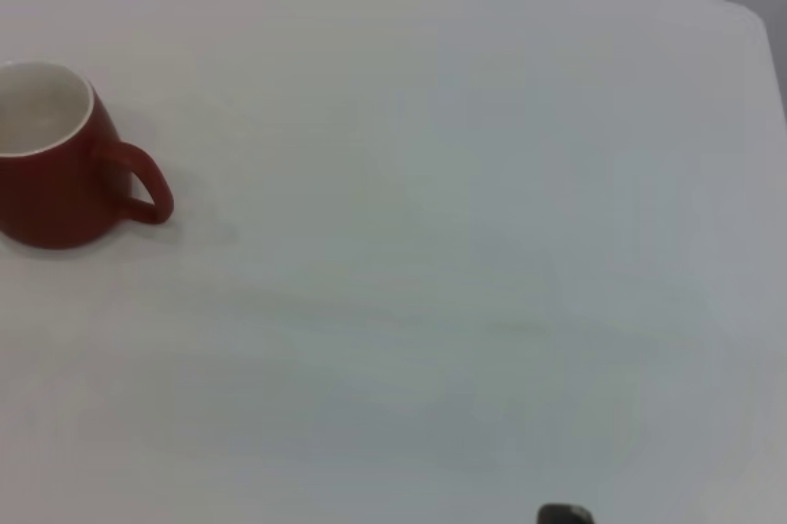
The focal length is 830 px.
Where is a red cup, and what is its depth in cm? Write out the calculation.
Location: (69, 167)
Edges: (86, 81), (86, 242)
Size in pixels = 242 − 81 = 161 px
Real size ≈ 10.2 cm
Depth = focal length × real size / size in pixels = 830 × 10.2 / 161 = 52.6 cm
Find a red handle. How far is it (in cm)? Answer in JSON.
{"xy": [153, 212], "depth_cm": 54.1}
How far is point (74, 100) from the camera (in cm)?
50.7
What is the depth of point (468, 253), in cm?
57.4
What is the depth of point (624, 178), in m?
0.618
